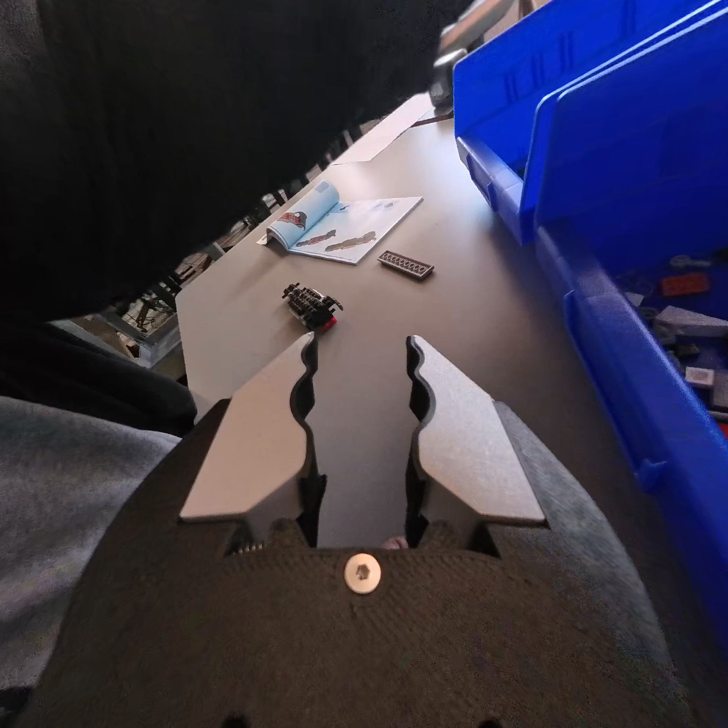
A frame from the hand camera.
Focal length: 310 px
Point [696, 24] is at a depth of 11.4 cm.
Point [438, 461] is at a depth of 7.5 cm.
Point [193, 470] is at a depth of 7.1 cm.
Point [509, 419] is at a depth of 8.8 cm.
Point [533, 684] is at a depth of 4.0 cm.
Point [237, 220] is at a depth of 18.3 cm.
